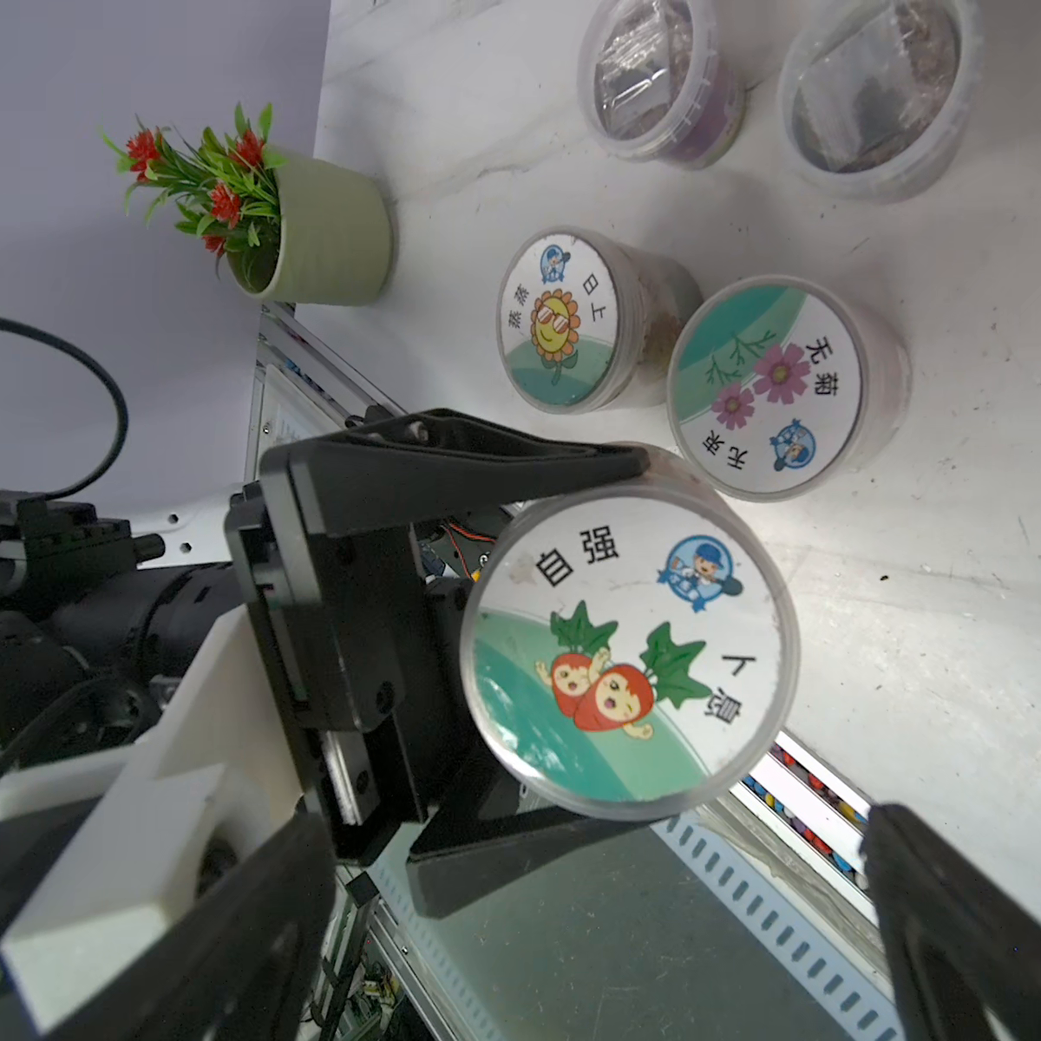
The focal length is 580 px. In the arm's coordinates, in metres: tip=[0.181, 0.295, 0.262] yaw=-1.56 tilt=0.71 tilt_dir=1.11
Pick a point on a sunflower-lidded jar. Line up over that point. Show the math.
Sunflower-lidded jar: at (599, 301)
Spot straight below the gripper: (743, 701)
Offset right in the picture: about -0.118 m
Offset up in the picture: about 0.110 m
Picture right, in the arm's axes = (cos(yaw), sin(yaw)) = (cos(-1.56), sin(-1.56)) = (0.011, -1.000)
Picture up, in the arm's axes = (-sin(yaw), cos(yaw)) = (1.000, 0.011)
Move = offset right * picture right + offset up * picture up = -0.118 * (0.011, -1.000) + 0.110 * (1.000, 0.011) = (0.109, 0.119) m
New position = tip + move = (0.181, 0.295) + (0.109, 0.119) = (0.290, 0.414) m
Distance to move = sqrt(0.109^2 + 0.119^2) = 0.161 m
Lined up before moving (within 0.02 m)? 0.161 >= 0.02, so no
